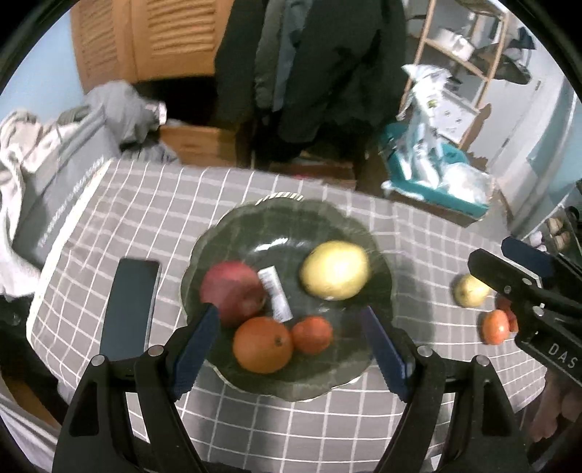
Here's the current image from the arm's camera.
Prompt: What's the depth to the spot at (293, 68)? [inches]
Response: around 14.3 in

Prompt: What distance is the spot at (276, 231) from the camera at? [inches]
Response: around 12.3 in

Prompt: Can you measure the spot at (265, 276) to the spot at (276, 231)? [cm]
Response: around 6.7 cm

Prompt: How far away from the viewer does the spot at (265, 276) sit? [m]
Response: around 0.287 m

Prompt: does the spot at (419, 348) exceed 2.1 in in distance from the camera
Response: yes

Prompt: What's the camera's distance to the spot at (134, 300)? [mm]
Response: around 235 mm

